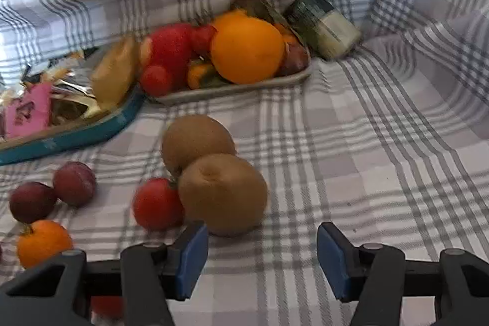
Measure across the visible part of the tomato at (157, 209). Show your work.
True span ≈ 3.6 cm
Endpoints: (147, 180), (165, 231)
Span in the image = √((165 - 147)² + (231 - 180)²) = 54 px
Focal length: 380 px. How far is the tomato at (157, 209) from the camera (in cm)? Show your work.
Depth = focal length · true span / span in the image = 380 · 3.6 / 54 = 25.3 cm
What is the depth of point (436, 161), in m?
0.245
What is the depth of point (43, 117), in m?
0.371
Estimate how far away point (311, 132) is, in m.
0.310
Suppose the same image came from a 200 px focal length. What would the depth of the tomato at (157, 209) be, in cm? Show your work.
Depth = focal length · true span / span in the image = 200 · 3.6 / 54 = 13.3 cm
